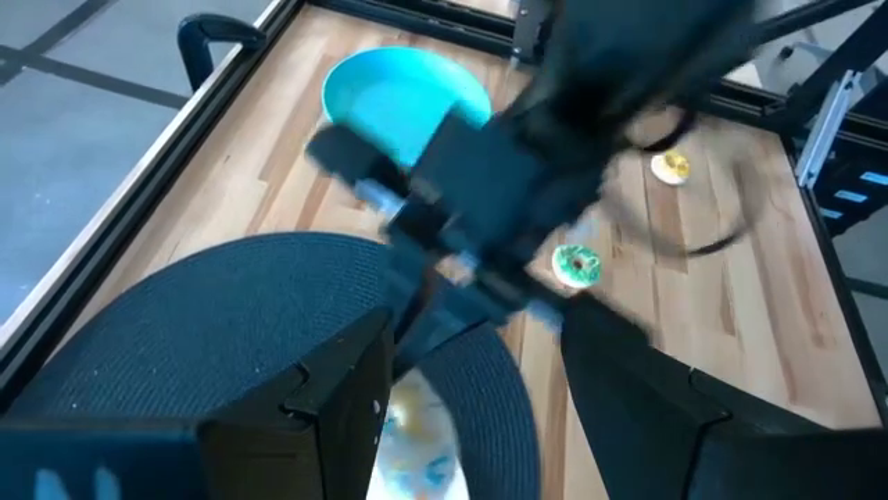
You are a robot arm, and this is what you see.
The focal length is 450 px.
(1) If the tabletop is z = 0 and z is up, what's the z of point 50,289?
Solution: 15 mm
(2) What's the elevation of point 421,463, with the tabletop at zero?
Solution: 18 mm
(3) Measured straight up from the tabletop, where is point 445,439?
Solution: 31 mm
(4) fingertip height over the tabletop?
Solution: 277 mm
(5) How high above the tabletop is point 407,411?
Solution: 27 mm
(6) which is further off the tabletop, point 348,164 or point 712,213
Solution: point 348,164
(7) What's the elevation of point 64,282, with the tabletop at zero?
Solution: 15 mm
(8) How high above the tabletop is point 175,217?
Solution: 0 mm
